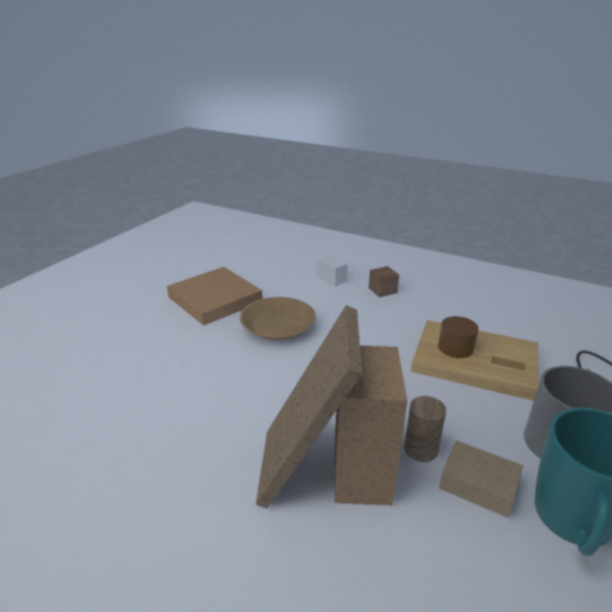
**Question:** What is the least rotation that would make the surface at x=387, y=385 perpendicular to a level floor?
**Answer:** 90°

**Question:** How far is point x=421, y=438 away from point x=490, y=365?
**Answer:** 21 centimeters

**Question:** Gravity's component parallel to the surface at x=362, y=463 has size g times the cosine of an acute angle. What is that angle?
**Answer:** 0°

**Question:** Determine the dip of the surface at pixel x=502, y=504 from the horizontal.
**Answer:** 90°

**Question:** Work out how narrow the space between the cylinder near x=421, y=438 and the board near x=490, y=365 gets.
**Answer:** 12 centimeters

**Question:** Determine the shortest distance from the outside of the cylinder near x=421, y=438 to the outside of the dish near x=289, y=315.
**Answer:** 24 centimeters

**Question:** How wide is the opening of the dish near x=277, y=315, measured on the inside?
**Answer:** 12 centimeters

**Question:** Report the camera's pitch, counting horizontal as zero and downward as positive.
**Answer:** 31°

